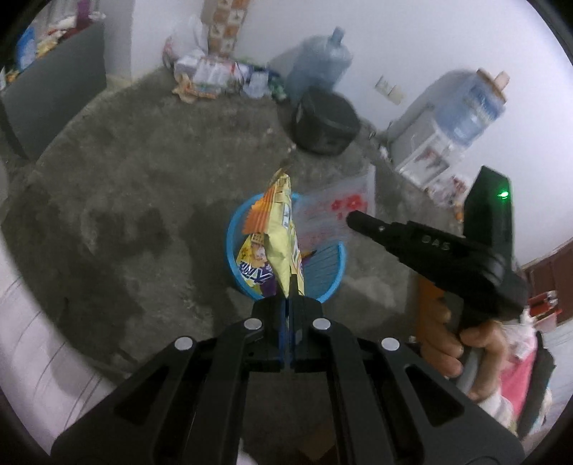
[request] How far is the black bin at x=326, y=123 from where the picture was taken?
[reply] around 27.9 inches
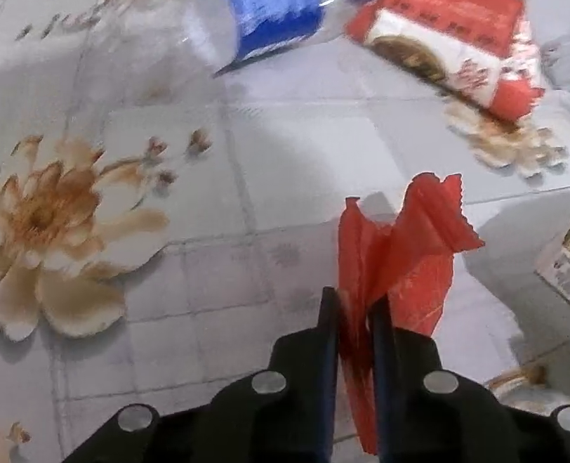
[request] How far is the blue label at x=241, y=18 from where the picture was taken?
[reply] around 8.9 inches
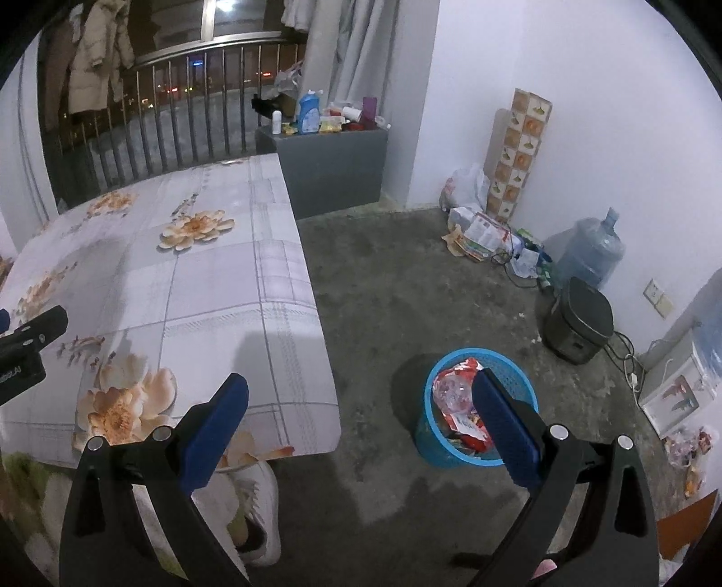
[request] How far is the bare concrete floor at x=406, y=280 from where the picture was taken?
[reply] around 39.4 inches
